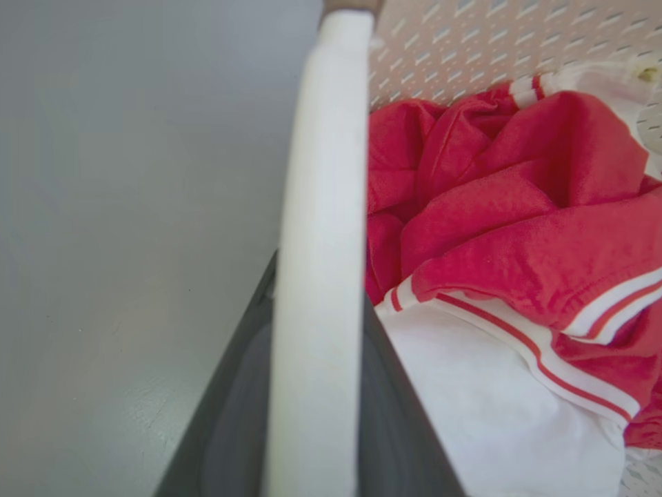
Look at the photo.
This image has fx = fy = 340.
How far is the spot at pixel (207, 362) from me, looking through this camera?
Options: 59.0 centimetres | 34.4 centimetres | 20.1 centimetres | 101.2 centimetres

20.1 centimetres

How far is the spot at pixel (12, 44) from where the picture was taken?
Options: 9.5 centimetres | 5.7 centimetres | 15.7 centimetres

15.7 centimetres

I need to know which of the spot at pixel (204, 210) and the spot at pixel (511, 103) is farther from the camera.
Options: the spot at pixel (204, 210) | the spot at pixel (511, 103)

the spot at pixel (204, 210)

